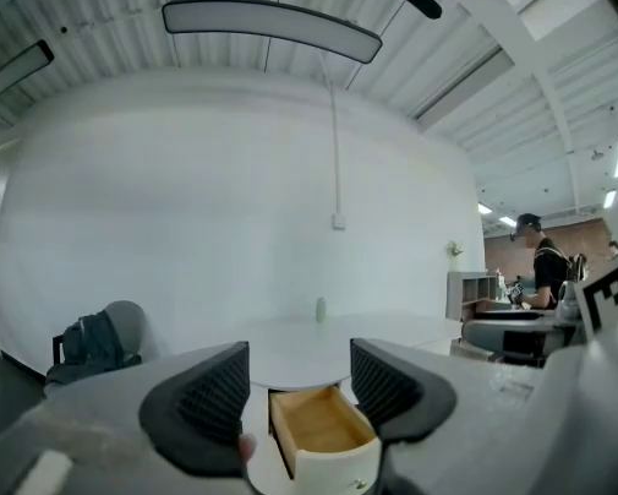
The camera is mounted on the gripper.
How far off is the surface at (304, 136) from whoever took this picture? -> Estimated at 111.5 cm.
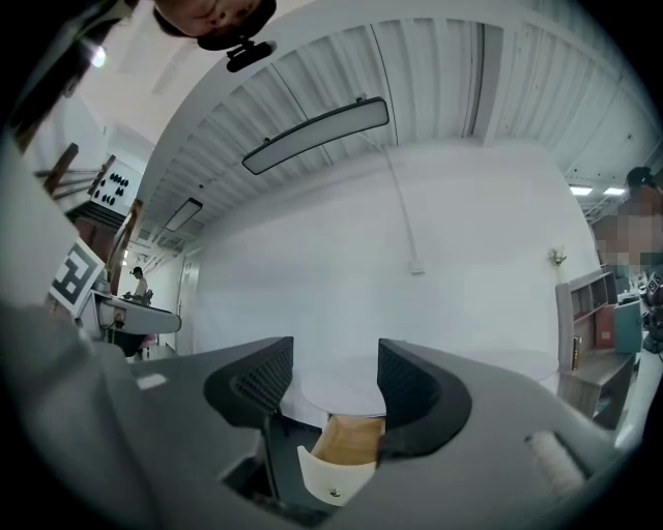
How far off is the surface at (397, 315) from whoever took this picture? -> Estimated at 94.0 cm.
